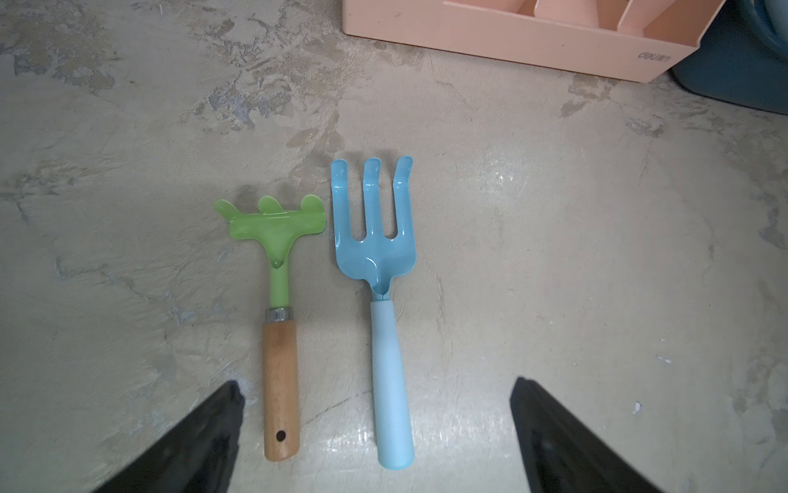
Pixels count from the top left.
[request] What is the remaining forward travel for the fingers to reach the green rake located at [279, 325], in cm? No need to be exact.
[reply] 8 cm
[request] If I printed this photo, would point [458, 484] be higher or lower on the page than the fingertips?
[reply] lower
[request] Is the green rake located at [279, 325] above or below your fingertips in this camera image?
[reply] above
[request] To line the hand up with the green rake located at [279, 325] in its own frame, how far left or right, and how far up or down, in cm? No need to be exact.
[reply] 7 cm left; 4 cm down
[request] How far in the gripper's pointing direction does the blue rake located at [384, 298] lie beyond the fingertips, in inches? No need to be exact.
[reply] 4 in
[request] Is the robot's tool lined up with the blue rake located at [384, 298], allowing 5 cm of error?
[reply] yes
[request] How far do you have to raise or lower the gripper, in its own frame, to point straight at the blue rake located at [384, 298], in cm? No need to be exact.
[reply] 4 cm down
